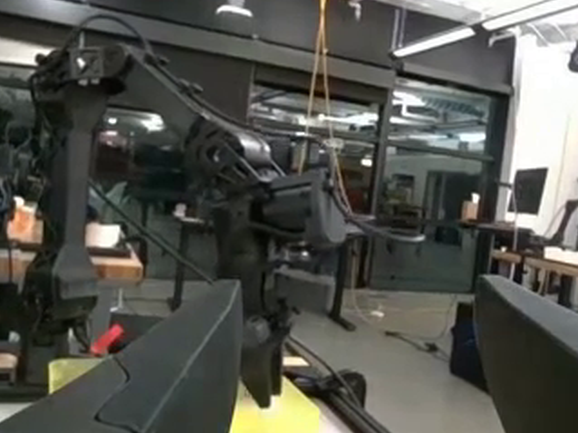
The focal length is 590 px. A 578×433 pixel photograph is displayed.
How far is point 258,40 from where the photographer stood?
194.25 inches

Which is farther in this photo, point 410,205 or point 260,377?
point 410,205

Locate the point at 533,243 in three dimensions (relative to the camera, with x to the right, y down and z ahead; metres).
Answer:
(1.620, 0.178, 3.830)

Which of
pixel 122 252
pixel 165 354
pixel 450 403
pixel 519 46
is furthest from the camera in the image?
pixel 519 46

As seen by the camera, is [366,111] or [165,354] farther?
[366,111]

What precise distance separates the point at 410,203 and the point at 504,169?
0.921 metres

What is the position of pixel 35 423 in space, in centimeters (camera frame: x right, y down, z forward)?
(-2.5, 2.1, 6.1)

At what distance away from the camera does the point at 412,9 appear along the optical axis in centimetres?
534.1

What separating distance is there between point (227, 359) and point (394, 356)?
4248 millimetres

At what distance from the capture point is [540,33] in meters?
5.288

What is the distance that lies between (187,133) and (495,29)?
5214 mm

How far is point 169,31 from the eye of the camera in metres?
4.707

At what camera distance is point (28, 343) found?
0.709 m

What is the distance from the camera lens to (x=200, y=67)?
479.8cm

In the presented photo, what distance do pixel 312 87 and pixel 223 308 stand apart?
5.156 metres

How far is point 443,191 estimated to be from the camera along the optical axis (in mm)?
5527

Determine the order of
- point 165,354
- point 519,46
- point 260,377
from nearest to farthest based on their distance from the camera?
point 165,354, point 260,377, point 519,46

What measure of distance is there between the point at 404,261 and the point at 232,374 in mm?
5602

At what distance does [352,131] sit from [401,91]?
632 millimetres

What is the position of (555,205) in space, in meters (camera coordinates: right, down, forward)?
(2.067, -0.085, 4.475)

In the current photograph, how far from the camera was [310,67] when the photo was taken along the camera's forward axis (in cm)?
509.9

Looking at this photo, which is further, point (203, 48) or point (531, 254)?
point (203, 48)

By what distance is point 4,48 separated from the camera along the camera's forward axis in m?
4.357
